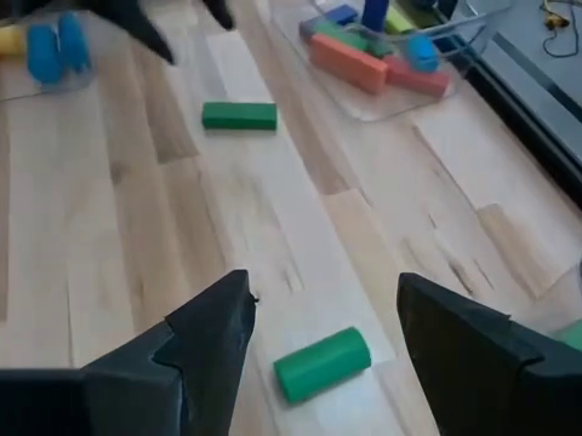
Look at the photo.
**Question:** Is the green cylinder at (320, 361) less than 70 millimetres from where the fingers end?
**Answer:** No

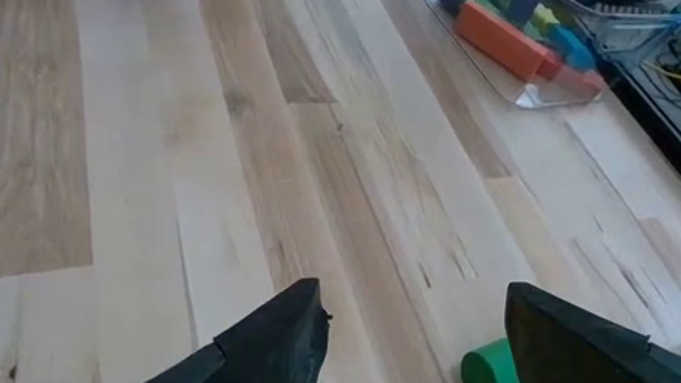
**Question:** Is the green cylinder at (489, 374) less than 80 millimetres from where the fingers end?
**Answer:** No

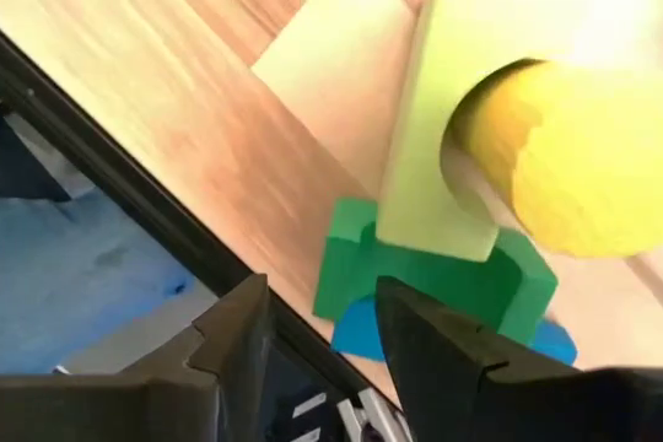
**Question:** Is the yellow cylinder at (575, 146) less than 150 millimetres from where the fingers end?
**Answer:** Yes

